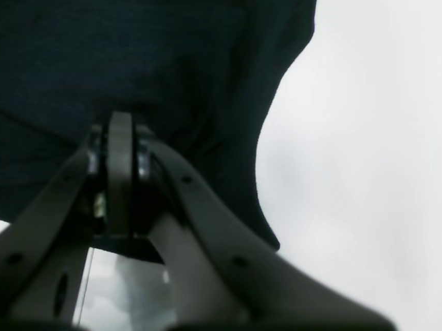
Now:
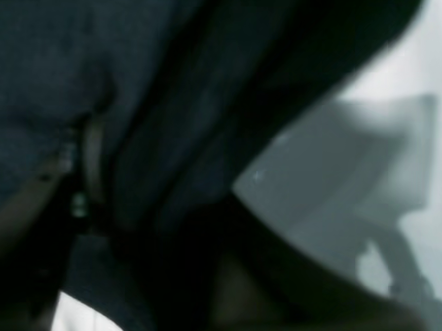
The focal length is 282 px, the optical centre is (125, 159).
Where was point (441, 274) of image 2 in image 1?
[300, 180]
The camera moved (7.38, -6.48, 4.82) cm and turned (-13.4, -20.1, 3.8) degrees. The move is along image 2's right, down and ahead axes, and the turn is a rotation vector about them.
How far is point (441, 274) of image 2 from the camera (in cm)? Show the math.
In image 1: (300, 180)
Lens distortion: too large to triangulate
Depth ≈ 7.8 cm
